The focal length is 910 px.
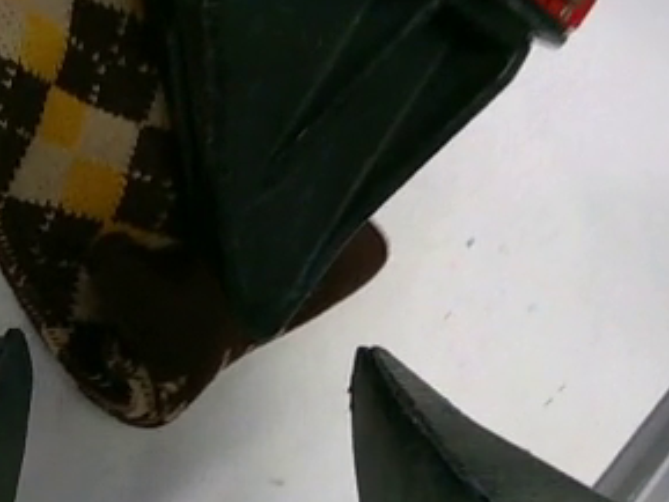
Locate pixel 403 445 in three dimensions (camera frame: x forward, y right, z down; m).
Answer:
(0.111, 0.008, 0.023)

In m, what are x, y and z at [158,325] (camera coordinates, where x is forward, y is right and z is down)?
(0.185, -0.036, 0.015)

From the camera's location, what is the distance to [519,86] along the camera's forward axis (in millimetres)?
292

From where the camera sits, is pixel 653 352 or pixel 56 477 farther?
pixel 653 352

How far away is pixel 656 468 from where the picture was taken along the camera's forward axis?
31.7 centimetres

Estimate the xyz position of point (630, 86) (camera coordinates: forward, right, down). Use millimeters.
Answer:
(332, 103, -58)

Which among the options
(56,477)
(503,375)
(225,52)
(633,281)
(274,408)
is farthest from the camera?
(633,281)

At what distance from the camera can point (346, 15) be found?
6.59 inches

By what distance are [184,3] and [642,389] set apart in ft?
0.743

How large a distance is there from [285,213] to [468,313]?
0.100 metres

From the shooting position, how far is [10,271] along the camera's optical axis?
177 mm

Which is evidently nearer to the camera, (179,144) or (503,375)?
(179,144)

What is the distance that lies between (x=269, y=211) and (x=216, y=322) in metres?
0.028

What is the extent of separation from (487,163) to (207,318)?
0.398ft

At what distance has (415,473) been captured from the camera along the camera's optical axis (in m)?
0.105

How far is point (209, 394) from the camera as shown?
0.208m

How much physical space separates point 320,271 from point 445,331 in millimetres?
76

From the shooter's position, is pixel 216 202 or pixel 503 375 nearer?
pixel 216 202

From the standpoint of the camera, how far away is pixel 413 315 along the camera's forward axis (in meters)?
0.253

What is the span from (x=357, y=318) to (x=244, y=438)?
4.6 cm

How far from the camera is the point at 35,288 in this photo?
179 millimetres

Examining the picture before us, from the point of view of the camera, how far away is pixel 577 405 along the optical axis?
0.971ft

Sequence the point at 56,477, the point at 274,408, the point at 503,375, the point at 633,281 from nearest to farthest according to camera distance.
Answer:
the point at 56,477 < the point at 274,408 < the point at 503,375 < the point at 633,281
